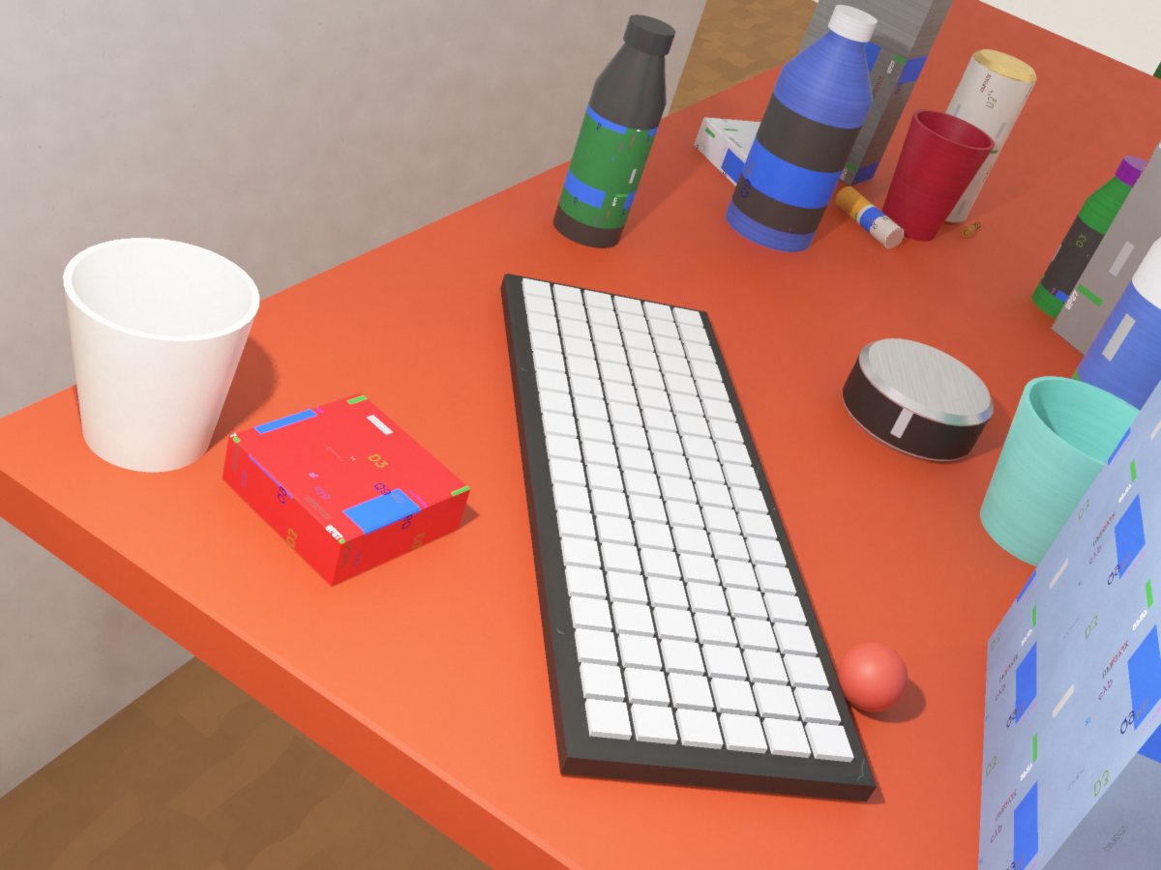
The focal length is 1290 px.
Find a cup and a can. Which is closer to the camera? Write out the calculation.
Cup: pixel (149, 375), depth ≈ 52.0 cm
Can: pixel (917, 400), depth ≈ 73.6 cm
Depths: 52.0 < 73.6
Closer: cup
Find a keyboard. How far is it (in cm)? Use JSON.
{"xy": [665, 558], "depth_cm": 58.6}
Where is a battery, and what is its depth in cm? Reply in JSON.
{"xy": [869, 217], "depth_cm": 99.8}
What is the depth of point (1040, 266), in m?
1.055
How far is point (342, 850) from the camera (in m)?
1.468
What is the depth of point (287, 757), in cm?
154.7
